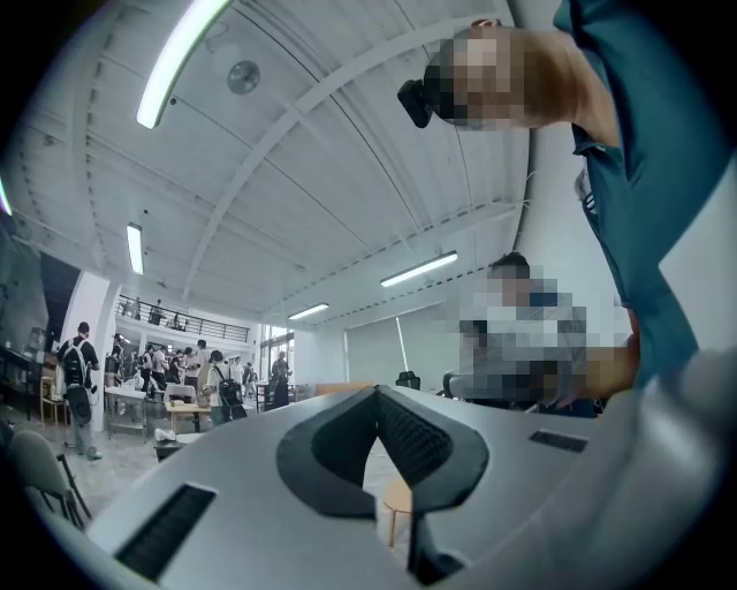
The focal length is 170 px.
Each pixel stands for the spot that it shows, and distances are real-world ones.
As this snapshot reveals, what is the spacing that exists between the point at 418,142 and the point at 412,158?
0.155 metres

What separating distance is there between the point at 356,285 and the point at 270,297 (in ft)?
6.270

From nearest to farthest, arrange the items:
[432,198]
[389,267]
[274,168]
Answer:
[274,168]
[432,198]
[389,267]

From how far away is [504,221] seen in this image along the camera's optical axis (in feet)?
6.627

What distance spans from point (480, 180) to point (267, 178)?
6.903 feet

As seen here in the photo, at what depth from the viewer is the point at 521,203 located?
1.560m

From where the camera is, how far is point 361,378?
14.773 feet

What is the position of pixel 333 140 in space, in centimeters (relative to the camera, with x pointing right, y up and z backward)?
(-28.9, 122.8, -105.8)

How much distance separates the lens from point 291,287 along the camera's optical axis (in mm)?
3168

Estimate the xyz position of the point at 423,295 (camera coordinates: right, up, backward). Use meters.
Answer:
(1.247, 0.060, -4.024)

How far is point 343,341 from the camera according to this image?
4911 millimetres

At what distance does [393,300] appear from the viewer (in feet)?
14.389

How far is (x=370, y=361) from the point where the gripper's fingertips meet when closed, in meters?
4.682

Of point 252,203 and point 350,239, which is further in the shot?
point 350,239

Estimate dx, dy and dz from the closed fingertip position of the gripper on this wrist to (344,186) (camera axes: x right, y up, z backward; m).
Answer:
(-0.251, 1.116, -1.361)

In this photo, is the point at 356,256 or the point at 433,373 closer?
the point at 356,256

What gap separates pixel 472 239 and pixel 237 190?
9.887ft

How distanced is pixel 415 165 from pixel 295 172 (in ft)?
3.502

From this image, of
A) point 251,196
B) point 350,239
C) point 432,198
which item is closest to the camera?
point 251,196

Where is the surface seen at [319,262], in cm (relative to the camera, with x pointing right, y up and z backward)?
(-77.8, 54.9, -256.2)

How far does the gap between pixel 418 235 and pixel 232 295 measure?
12.304 ft

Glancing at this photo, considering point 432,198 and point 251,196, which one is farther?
point 432,198

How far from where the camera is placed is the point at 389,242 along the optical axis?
7.668 ft

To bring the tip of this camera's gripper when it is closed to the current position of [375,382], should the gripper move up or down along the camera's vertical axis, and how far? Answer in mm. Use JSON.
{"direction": "down", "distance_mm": 2138}

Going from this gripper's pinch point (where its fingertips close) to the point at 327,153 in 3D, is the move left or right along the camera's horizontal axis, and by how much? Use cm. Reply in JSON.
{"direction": "left", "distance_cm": 35.8}

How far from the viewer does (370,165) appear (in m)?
1.304

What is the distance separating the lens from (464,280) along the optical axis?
357.9 centimetres
